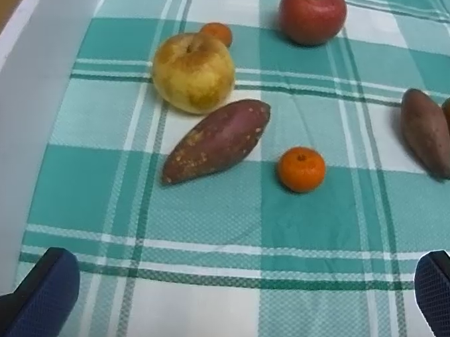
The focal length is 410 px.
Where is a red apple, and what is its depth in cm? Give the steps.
Location: (310, 6)
Edges: (279, 9), (345, 17)
Span in the image = sqrt((345 - 279)^2 + (17 - 9)^2) = 66 px
Actual span: about 6.6 cm
Distance from the camera = focal length * actual span / span in the image = 410 * 6.6 / 66 = 41.0 cm
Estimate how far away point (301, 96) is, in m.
0.357
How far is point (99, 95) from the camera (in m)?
0.337
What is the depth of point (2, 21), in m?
0.393
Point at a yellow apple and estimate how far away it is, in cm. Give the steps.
Location: (192, 72)
Edges: (152, 73), (234, 73)
Span in the image = 234 - 152 = 82 px
Actual span: about 6.4 cm
Distance from the camera = focal length * actual span / span in the image = 410 * 6.4 / 82 = 32.0 cm
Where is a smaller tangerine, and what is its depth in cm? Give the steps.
Location: (303, 167)
Edges: (277, 169), (325, 169)
Span in the image = 325 - 277 = 48 px
Actual span: about 3.4 cm
Distance from the camera = focal length * actual span / span in the image = 410 * 3.4 / 48 = 29.0 cm
